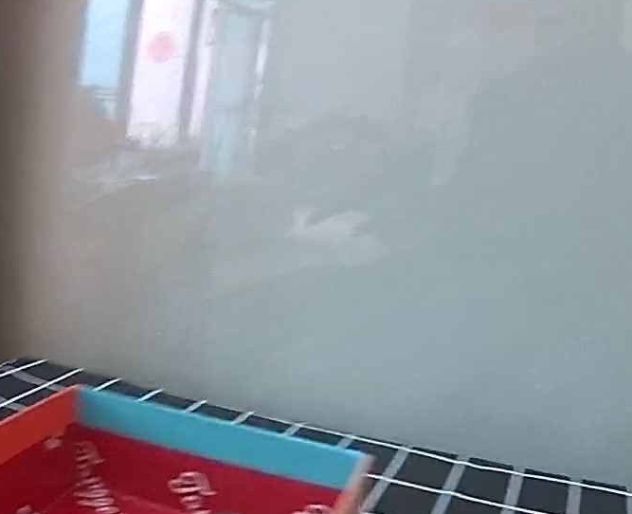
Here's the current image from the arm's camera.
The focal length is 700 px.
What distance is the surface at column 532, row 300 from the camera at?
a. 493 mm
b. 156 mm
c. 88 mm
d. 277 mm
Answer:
a. 493 mm
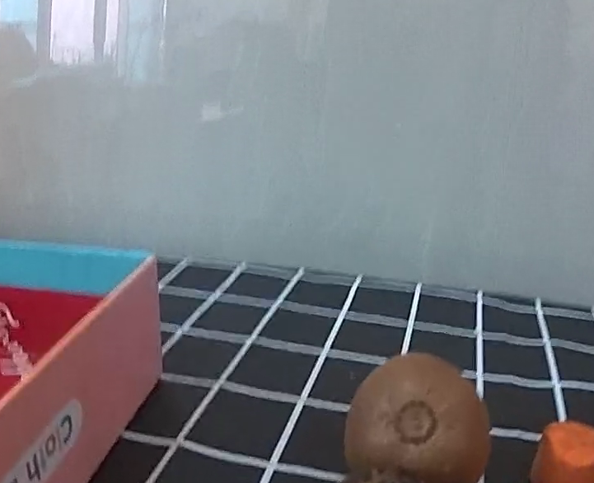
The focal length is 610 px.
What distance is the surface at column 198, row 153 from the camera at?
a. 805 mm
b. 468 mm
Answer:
b. 468 mm
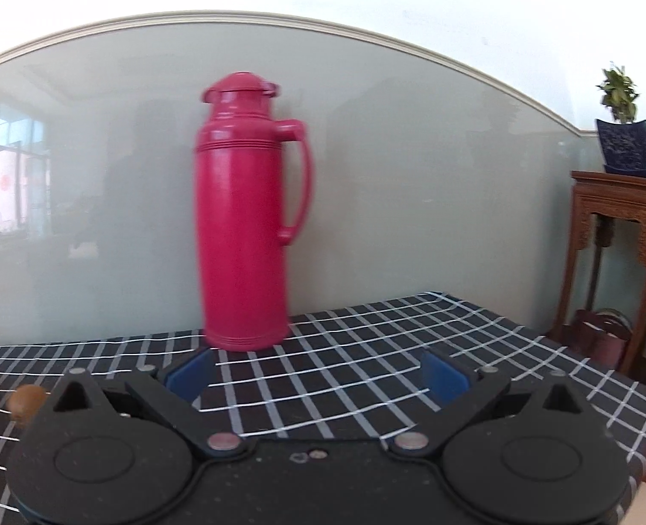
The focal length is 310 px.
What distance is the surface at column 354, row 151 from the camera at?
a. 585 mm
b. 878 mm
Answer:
a. 585 mm
